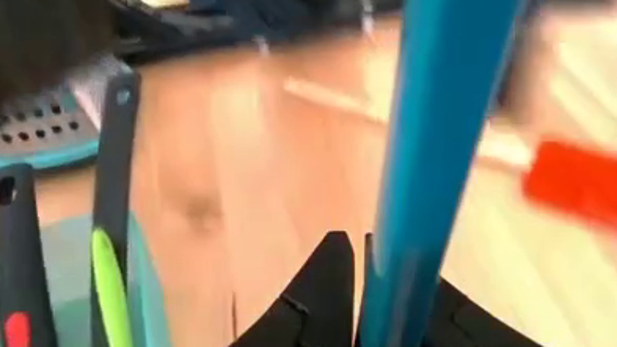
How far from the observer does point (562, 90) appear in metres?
0.425

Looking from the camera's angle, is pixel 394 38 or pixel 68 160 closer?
pixel 68 160

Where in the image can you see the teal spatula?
[448, 96]

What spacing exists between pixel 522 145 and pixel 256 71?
0.242 m

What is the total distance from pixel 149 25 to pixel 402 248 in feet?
1.567

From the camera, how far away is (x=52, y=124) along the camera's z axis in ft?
1.288

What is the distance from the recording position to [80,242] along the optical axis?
321mm

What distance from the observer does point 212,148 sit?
0.419 meters

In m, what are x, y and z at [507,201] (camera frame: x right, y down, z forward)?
(0.141, 0.020, 0.357)

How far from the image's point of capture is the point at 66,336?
0.278 metres

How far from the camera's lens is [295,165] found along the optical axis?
0.398 metres

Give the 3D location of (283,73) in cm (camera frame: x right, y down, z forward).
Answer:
(-2.3, -9.4, 47.5)

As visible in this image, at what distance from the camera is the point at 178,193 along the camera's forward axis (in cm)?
39.0

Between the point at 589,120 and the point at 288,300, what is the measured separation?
0.402 metres

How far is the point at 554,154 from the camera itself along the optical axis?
0.376 metres

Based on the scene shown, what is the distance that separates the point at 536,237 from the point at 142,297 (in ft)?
0.820

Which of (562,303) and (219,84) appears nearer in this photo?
(562,303)

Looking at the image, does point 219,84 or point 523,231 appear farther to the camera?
point 219,84
